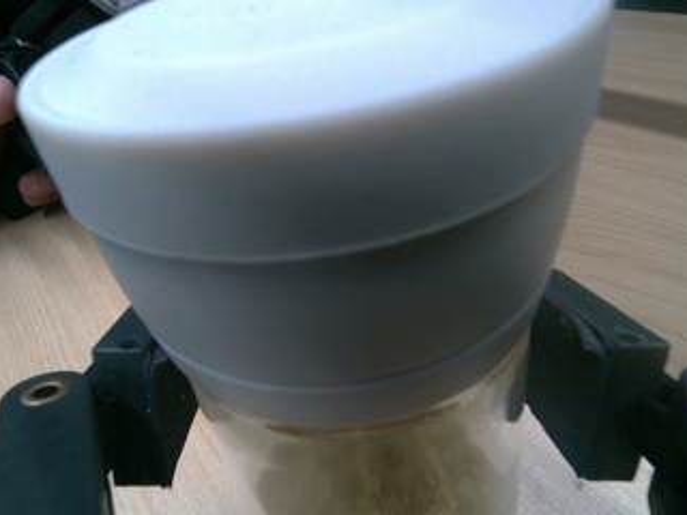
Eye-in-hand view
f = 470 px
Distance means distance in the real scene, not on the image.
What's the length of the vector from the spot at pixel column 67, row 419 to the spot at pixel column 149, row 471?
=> ~2.2 cm
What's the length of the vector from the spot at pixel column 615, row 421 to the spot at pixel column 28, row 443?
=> ~8.1 cm
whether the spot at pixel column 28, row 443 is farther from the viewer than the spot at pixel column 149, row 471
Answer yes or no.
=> no
